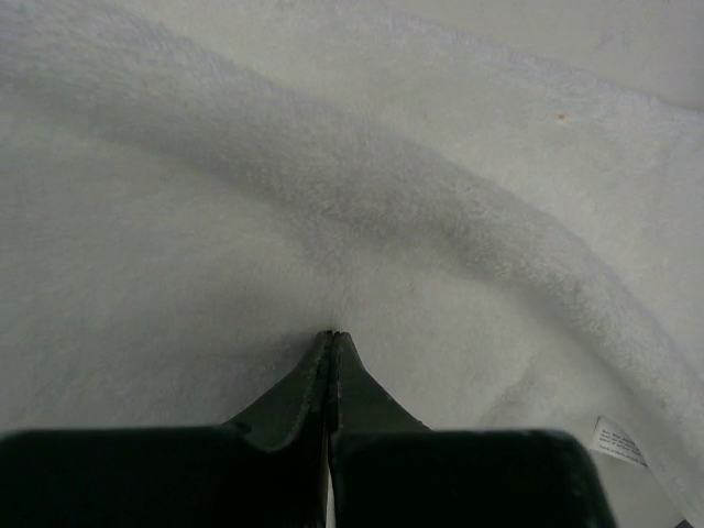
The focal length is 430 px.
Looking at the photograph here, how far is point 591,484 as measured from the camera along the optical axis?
0.104 feet

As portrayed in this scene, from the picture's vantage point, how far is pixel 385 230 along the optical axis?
0.487 ft

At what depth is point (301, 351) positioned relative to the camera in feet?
0.494

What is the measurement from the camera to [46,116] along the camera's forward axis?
108mm

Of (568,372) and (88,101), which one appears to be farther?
(568,372)

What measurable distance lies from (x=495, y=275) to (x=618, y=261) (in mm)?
83

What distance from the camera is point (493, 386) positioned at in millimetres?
187

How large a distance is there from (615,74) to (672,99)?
0.155ft

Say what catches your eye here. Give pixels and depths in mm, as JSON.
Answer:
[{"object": "sewn label", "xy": [622, 439], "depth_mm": 244}, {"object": "white towel", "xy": [330, 165], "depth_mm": 131}]

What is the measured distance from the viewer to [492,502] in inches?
1.20

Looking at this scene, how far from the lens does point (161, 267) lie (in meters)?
0.125

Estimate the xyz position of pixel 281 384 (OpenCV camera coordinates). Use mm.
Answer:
(-18, 27, 98)

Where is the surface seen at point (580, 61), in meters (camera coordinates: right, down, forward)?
(0.096, -0.089, 0.184)

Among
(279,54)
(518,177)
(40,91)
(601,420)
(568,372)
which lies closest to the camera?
(40,91)

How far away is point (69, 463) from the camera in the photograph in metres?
0.032

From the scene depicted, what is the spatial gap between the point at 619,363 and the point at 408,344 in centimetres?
12.0

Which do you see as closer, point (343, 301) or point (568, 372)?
point (343, 301)

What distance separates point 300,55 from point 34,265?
97 mm
